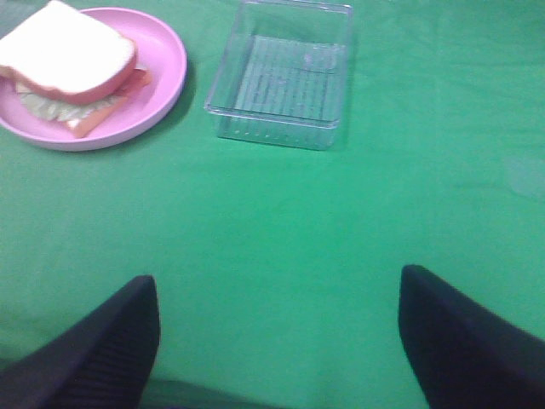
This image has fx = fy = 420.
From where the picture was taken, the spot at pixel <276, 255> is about 374mm away.
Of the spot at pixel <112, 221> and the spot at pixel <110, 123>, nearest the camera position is the spot at pixel <112, 221>.
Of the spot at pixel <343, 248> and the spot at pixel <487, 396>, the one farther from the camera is the spot at pixel <343, 248>.
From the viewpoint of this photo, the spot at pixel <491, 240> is 389mm away.
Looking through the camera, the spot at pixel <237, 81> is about 493mm away.
